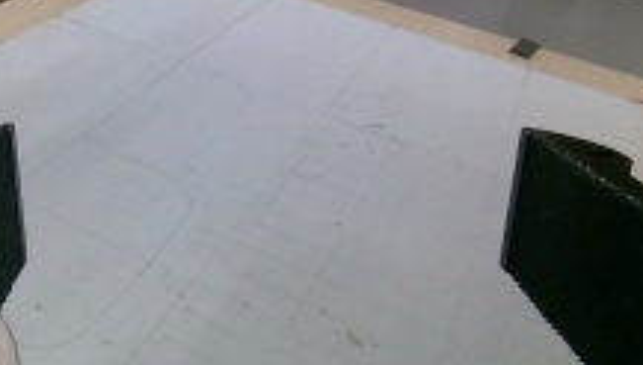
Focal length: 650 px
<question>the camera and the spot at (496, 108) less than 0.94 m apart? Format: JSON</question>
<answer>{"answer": true}</answer>
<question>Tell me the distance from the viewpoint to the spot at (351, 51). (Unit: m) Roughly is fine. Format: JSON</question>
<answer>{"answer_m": 0.58}</answer>
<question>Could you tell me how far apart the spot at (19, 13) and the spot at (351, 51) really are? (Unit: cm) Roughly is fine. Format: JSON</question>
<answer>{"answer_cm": 30}</answer>
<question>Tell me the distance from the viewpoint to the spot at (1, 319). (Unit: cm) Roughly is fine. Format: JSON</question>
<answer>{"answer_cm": 29}</answer>
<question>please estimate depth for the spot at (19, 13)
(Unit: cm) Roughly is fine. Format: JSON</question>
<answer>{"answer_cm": 52}</answer>
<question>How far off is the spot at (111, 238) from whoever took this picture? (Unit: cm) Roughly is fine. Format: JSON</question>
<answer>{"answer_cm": 35}</answer>
